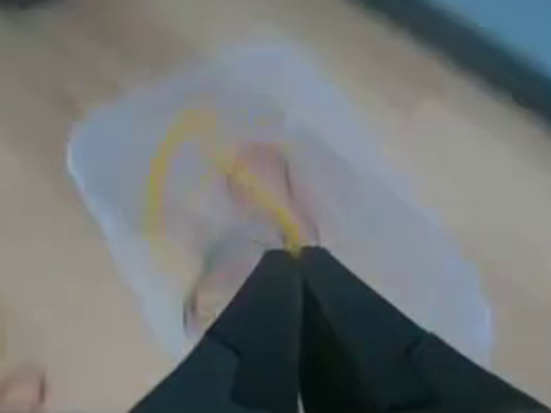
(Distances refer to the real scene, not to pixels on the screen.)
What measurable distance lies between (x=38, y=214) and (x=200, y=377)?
0.36 metres

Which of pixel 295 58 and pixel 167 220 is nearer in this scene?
pixel 167 220

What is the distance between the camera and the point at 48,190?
0.41m

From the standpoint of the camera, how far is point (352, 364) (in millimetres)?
70

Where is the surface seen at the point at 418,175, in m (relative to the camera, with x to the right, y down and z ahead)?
(0.088, -0.020, 0.425)

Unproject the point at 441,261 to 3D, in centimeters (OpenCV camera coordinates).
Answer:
(9.6, 3.2, 40.4)

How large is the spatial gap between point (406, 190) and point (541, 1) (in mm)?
211

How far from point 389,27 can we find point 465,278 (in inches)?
7.21

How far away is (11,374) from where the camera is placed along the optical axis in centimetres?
36.0

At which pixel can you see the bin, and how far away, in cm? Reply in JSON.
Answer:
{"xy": [422, 266], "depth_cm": 40.2}

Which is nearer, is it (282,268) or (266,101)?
(282,268)

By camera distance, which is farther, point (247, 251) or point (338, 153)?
point (338, 153)

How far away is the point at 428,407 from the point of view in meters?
0.06

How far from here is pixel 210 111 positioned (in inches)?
17.12

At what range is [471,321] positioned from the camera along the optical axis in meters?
0.39

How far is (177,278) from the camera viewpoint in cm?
38.8

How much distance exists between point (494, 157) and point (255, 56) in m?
0.17

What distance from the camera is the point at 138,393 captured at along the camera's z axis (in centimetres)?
36.1

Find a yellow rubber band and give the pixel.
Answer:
(173, 151)
